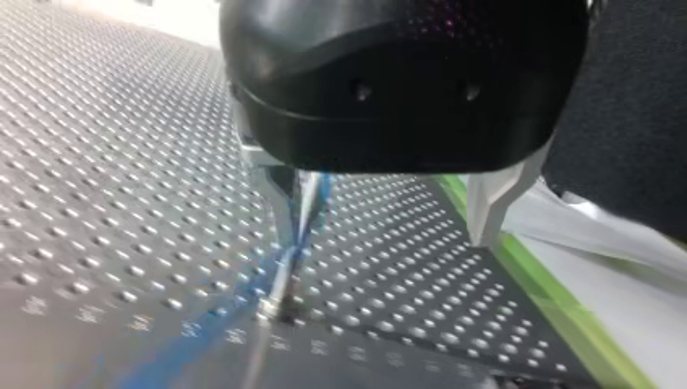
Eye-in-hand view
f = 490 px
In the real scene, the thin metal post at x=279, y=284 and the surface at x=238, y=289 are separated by 2.6 cm, point to point.
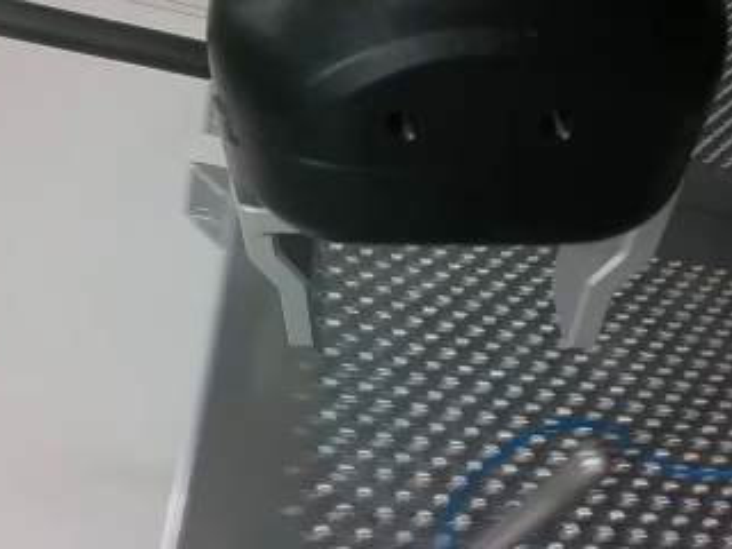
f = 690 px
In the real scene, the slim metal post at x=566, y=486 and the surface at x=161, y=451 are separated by 21.2 cm, point to point.
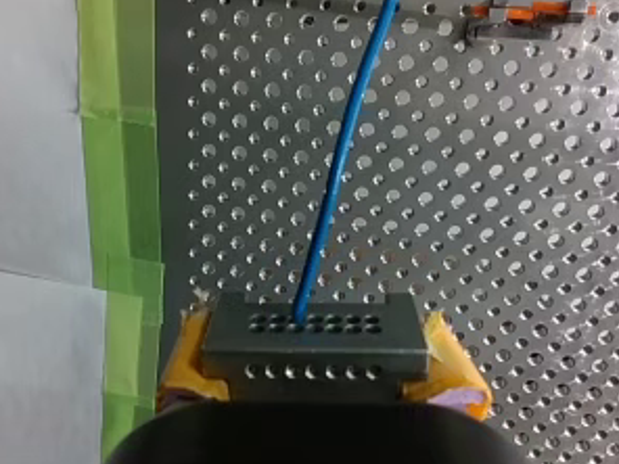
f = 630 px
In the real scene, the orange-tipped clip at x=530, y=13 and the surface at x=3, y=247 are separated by 38.4 cm, point to point.
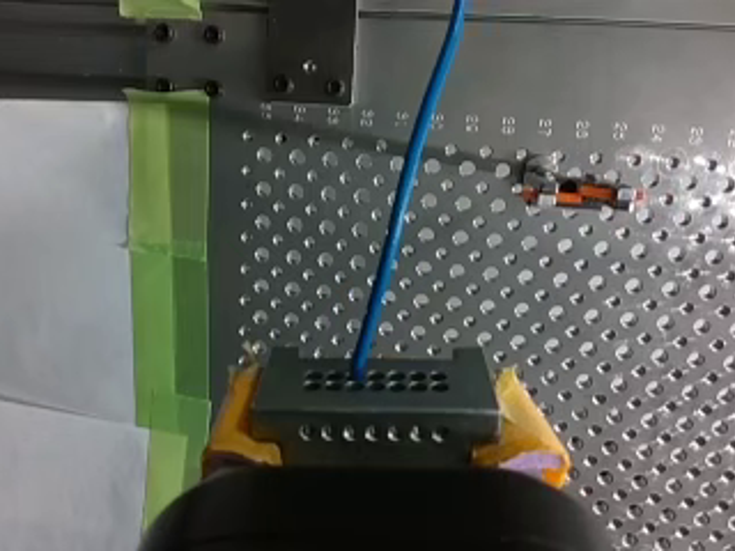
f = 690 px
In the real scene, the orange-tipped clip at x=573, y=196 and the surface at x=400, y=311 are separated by 19.7 cm, point to point.
